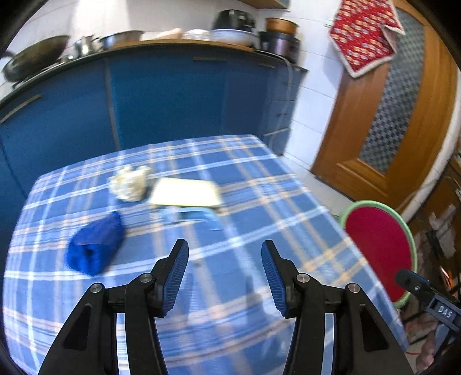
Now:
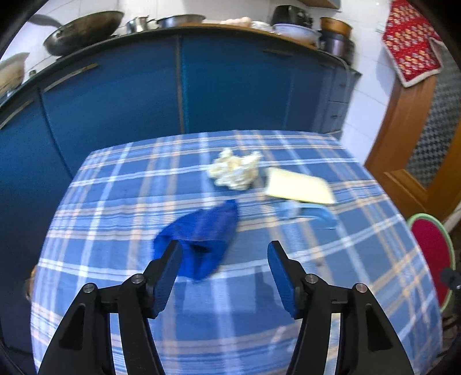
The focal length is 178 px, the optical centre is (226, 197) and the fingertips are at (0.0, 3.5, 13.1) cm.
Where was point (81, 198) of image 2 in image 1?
[30, 218]
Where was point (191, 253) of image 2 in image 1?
[85, 255]
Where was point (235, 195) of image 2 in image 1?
[132, 206]
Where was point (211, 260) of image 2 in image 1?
[98, 260]
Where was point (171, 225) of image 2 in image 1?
[76, 234]
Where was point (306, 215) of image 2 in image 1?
[191, 219]
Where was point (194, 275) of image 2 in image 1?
[89, 272]
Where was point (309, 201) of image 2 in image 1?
[190, 205]
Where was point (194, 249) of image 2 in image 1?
[87, 252]
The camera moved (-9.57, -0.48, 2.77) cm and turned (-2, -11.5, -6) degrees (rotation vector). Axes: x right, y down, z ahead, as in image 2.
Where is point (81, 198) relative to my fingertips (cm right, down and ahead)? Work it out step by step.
Match in image 1: (30, 218)
Lens distortion: too large to triangulate
Estimated depth ≈ 20.9 cm
Right of the camera ≈ -22.5 cm
Down from the camera ≈ 0.1 cm
From the fingertips = (right, down, depth) - fingertips = (-22.5, 0.1, 20.9) - (0.0, 3.5, 13.1) = (-22.5, -3.4, 7.8) cm
Between the fingers? no
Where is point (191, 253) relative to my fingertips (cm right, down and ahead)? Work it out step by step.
Match in image 1: (85, 255)
Lens distortion: too large to triangulate
Estimated depth ≈ 13.7 cm
Right of the camera ≈ -2.9 cm
Down from the camera ≈ 4.5 cm
From the fingertips = (right, down, depth) - fingertips = (-2.9, 4.5, 13.7) - (0.0, 3.5, 13.1) = (-2.9, 1.0, 0.6) cm
Between the fingers? maybe
